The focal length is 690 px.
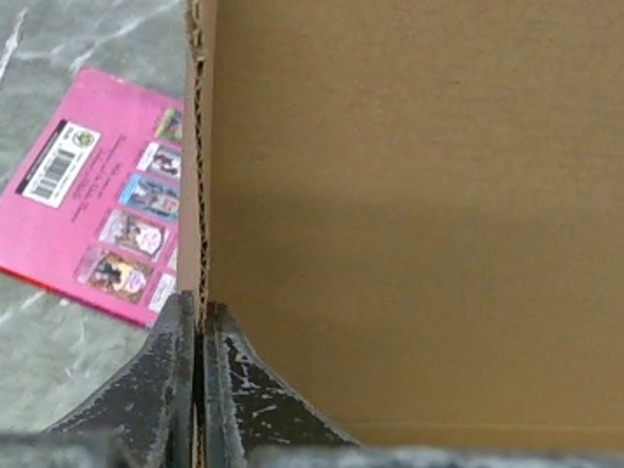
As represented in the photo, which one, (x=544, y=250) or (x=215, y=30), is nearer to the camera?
(x=215, y=30)

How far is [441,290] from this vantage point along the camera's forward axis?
205 millimetres

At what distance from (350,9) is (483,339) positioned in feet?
0.39

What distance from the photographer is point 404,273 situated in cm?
19.9

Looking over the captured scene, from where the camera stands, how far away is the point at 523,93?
0.545 feet

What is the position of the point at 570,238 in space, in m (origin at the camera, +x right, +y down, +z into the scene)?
(0.069, 0.001, 0.196)

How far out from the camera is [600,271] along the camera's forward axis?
0.673 feet

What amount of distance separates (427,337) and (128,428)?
150mm

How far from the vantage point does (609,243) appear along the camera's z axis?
0.651 ft

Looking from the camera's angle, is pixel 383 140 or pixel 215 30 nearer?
pixel 215 30

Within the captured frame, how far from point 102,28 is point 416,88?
0.30 metres

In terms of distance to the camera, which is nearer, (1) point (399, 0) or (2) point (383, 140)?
(1) point (399, 0)

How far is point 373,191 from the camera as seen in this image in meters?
0.18

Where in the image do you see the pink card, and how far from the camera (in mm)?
(91, 199), 332 mm

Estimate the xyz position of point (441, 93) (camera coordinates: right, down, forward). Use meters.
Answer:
(0.029, -0.032, 0.164)

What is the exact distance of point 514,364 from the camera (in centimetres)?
23.2

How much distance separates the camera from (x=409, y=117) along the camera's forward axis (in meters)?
0.17

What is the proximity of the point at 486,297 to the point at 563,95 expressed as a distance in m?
0.07
